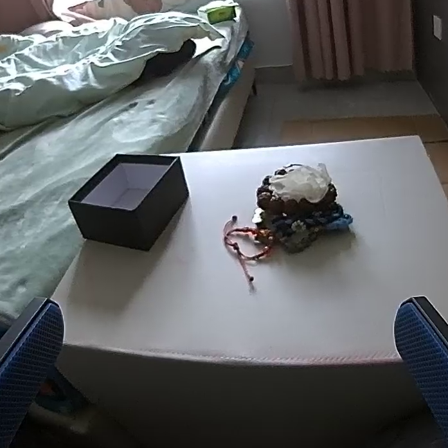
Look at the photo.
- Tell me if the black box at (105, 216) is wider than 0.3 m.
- No.
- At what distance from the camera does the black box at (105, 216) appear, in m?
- ~0.436 m.
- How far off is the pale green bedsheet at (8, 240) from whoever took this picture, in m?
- ~0.514 m.
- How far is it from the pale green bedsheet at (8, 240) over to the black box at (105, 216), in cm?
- ~20.1 cm.
